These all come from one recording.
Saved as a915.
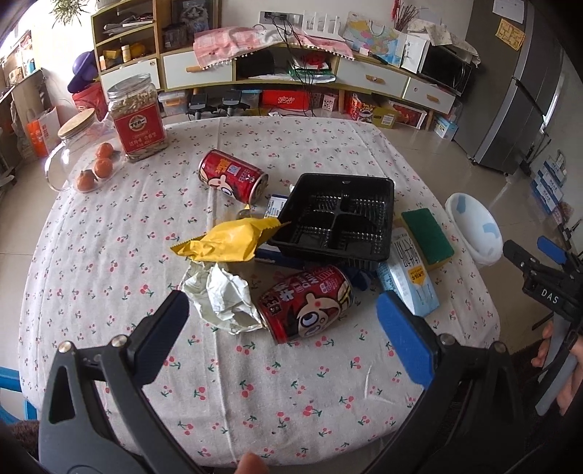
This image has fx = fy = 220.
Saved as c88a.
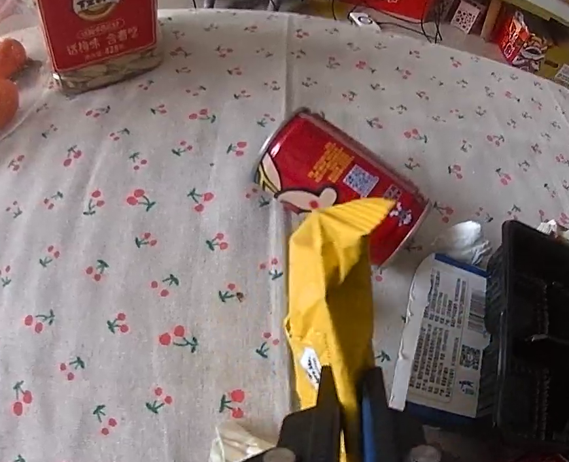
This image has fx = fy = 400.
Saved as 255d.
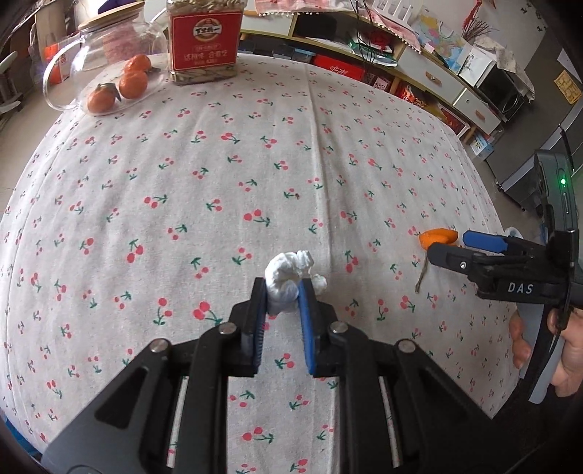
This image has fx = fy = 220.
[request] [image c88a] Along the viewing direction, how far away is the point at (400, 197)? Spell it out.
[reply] Nineteen centimetres.
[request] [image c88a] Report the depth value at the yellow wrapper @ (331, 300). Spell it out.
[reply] Eleven centimetres.
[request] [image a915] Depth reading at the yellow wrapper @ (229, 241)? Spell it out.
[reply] Eighteen centimetres.
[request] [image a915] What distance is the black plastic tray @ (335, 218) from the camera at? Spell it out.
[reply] Twenty-three centimetres.
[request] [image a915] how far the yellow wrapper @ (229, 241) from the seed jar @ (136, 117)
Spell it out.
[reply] Twenty-nine centimetres.
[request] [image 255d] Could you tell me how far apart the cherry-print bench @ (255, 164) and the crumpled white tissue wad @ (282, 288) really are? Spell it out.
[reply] Eleven centimetres.
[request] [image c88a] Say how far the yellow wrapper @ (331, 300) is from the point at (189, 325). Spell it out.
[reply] Ten centimetres.
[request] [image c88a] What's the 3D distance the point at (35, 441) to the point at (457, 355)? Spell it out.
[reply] Twenty-one centimetres.
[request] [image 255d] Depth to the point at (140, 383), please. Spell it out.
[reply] Five centimetres.
